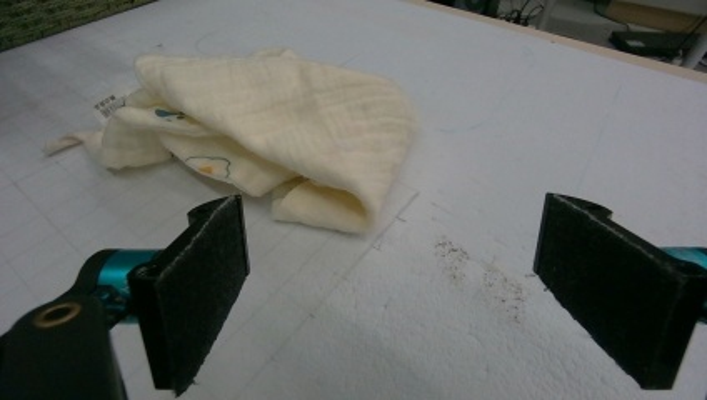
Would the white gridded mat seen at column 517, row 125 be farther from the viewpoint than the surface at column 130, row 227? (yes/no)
Yes.
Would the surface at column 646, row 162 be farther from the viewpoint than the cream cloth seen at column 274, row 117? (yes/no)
Yes.
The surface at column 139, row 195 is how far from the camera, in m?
0.210 m.
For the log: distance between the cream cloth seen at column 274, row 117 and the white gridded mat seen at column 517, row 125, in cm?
Roughly 17.4 cm in a straight line.
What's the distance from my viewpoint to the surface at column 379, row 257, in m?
It's about 0.183 m away.
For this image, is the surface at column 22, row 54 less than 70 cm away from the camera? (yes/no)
Yes.
